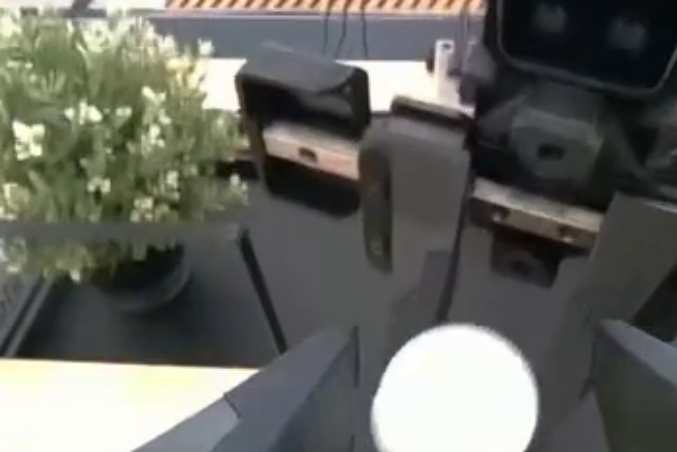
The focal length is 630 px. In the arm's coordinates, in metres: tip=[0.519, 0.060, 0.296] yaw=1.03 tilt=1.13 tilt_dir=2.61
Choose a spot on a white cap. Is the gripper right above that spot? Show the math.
White cap: at (454, 416)
Spot straight below the gripper: (476, 355)
Offset right in the picture ≈ -0.004 m
Offset up in the picture ≈ -0.012 m
Picture right, in the arm's axes = (cos(yaw), sin(yaw)) = (cos(1.03), sin(1.03)) = (0.515, 0.857)
Picture up, in the arm's axes = (-sin(yaw), cos(yaw)) = (-0.857, 0.515)
Move = offset right × picture right + offset up × picture up = -0.004 × (0.515, 0.857) + (-0.012) × (-0.857, 0.515) = (0.008, -0.010) m
New position = tip + move = (0.519, 0.060) + (0.008, -0.010) = (0.527, 0.050) m
Length of the move = √(0.008² + (-0.010)²) = 0.013 m
Lined up (within 0.02 m)? 0.013 < 0.02, so yes
